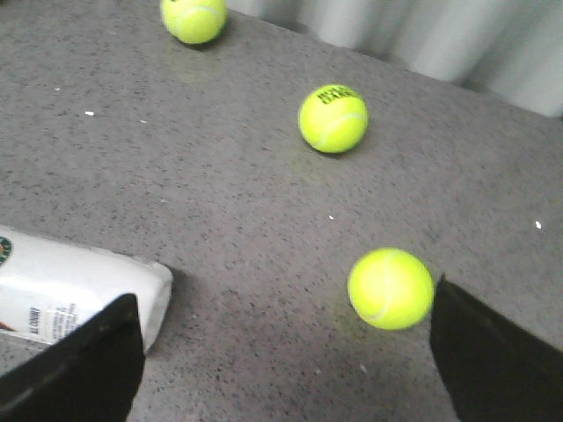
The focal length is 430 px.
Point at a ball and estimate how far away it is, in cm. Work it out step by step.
Location: (391, 288)
Endpoints: (391, 247), (391, 330)
Span in pixels = 330 - 247 = 83 px
Physical span ≈ 6.6 cm
Depth = focal length · physical span / span in pixels = 430 · 6.6 / 83 = 34.2 cm
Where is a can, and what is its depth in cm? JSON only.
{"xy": [80, 294], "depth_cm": 28.7}
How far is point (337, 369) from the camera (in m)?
0.358
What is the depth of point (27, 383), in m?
0.074
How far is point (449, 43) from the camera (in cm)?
50.2
